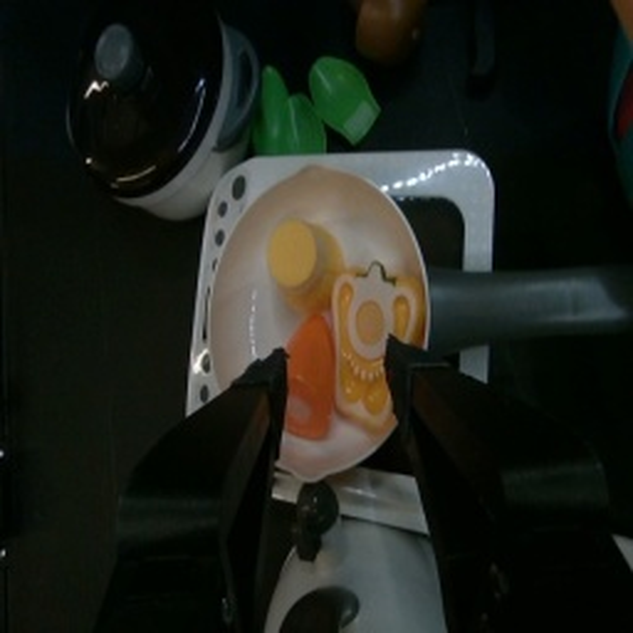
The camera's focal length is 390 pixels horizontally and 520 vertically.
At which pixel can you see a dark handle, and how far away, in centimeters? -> (550, 305), 17.4 cm
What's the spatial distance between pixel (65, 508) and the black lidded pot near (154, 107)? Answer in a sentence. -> The segment joining pixel (65, 508) and the black lidded pot near (154, 107) has a length of 22.5 cm.
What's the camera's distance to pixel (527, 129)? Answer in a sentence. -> The distance between the lens and pixel (527, 129) is 23.1 cm.
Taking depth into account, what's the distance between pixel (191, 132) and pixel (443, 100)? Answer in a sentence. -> Pixel (191, 132) and pixel (443, 100) are 15.9 cm apart.
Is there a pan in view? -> yes
